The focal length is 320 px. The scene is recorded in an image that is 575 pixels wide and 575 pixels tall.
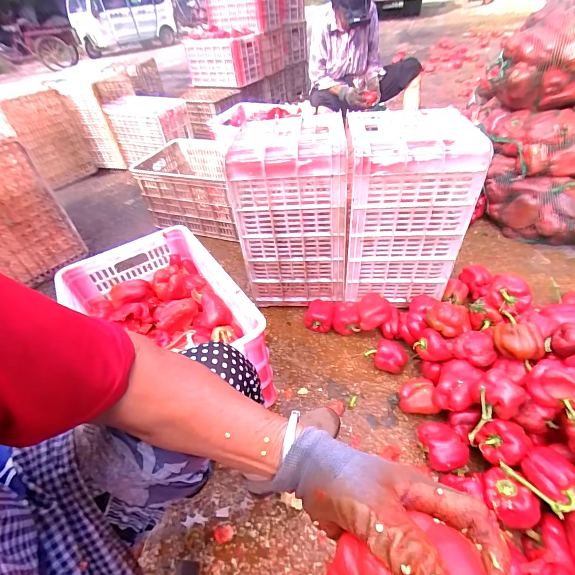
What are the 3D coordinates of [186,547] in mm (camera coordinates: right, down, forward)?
(-197, 508, 620)

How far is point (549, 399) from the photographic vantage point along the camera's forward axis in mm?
581

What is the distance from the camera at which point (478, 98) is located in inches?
78.33

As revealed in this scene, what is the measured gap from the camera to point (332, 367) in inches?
35.17

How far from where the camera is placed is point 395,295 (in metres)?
0.99

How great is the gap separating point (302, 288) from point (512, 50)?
113.9cm

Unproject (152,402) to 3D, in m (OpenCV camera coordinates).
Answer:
(-0.119, 0.102, 0.280)

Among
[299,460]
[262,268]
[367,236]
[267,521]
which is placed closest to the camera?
[299,460]

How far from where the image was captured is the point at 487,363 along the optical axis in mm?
701

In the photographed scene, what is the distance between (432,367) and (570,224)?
2.630ft

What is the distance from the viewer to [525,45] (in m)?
1.07

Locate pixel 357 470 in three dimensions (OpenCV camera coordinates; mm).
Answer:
(52, 135, 234)

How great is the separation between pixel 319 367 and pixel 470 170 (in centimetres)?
60.8

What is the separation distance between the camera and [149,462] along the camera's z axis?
0.32m

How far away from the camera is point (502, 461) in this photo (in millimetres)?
588

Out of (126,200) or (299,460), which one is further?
(126,200)

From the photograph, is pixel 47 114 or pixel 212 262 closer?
pixel 212 262

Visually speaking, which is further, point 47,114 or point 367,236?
point 47,114

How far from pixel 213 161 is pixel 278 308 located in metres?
0.98

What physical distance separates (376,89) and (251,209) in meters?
1.36

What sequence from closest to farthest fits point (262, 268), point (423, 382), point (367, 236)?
point (423, 382)
point (367, 236)
point (262, 268)

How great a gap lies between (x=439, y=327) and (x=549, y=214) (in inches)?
28.96

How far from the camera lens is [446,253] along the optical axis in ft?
2.84
